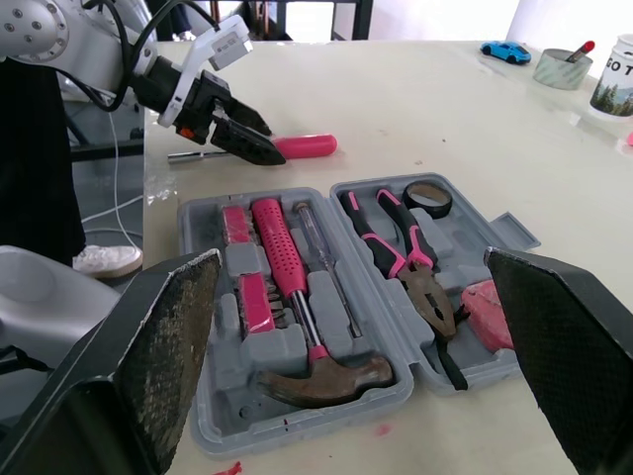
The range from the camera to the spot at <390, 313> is 0.253 m.
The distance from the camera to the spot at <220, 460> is 0.195 m.
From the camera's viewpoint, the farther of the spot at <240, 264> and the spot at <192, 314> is the spot at <240, 264>.
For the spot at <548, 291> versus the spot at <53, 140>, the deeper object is the spot at <53, 140>.
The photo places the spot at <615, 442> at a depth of 0.060 m.
